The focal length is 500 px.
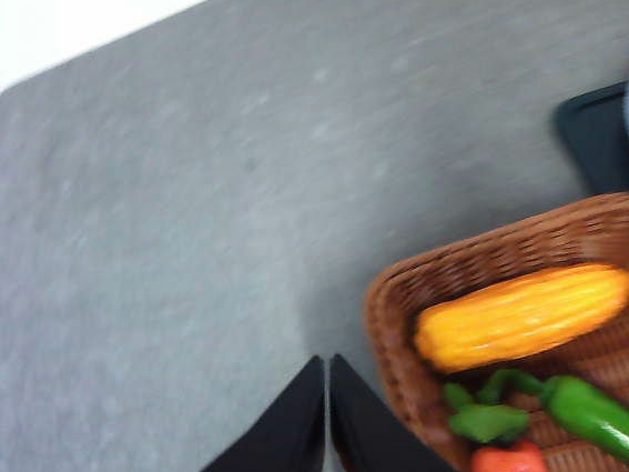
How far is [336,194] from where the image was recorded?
0.457m

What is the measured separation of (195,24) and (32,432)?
48.8 cm

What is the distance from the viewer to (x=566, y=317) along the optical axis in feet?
0.976

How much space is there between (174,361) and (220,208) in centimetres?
14.9

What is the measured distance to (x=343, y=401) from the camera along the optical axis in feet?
0.328

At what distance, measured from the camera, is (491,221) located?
1.307 ft

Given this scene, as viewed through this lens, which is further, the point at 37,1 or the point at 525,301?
the point at 37,1

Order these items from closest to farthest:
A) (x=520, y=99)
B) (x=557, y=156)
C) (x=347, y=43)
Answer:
1. (x=557, y=156)
2. (x=520, y=99)
3. (x=347, y=43)

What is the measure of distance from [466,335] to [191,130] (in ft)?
1.256

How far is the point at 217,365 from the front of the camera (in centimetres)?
41.5

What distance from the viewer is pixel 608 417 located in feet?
0.896

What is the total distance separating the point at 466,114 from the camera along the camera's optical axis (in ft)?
1.490

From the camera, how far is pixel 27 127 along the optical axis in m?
0.651

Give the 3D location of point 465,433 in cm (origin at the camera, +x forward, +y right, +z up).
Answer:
(29.1, 8.8, -11.6)

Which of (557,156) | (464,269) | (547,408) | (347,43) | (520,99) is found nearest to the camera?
(547,408)

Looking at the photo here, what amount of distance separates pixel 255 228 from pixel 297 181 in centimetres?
6.0

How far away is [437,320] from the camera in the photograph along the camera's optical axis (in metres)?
0.310

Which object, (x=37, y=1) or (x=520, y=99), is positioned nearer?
(x=520, y=99)

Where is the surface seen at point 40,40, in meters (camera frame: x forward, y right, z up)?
(0.658, -0.345, 0.247)

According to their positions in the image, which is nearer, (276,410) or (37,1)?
(276,410)

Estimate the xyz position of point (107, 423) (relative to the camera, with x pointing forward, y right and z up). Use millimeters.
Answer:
(421, -170, -154)

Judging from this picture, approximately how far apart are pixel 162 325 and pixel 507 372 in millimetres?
291

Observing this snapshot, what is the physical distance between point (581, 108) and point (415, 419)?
0.978 ft
